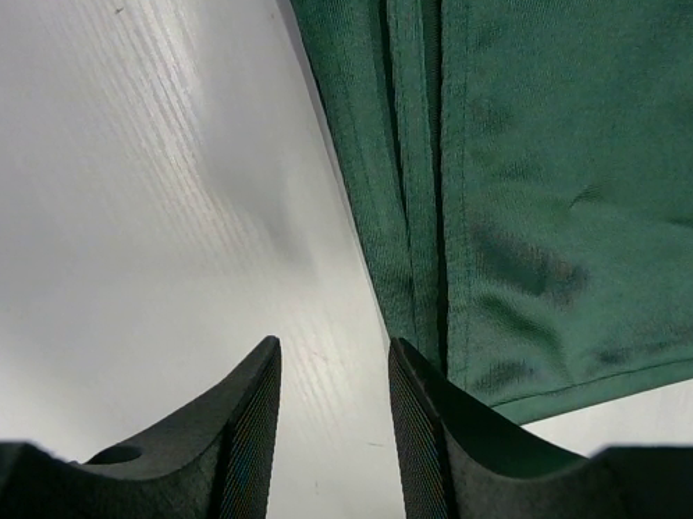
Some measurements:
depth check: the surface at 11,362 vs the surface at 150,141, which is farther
The surface at 11,362 is further away.

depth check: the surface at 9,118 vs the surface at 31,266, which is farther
The surface at 31,266 is further away.

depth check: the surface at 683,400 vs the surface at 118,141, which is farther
The surface at 683,400 is further away.

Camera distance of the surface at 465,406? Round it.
Roughly 0.09 m.

